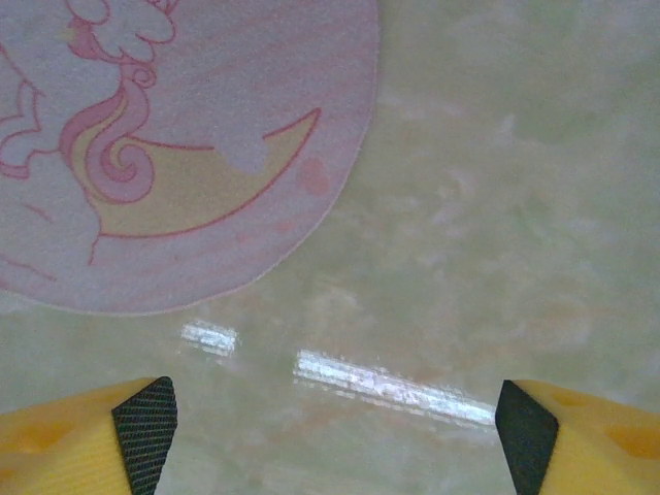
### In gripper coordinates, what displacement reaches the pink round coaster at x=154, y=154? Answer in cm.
Left: 6.1 centimeters, up: 3.4 centimeters, forward: 6.2 centimeters.

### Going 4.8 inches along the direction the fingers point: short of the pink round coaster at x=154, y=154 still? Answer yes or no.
No.

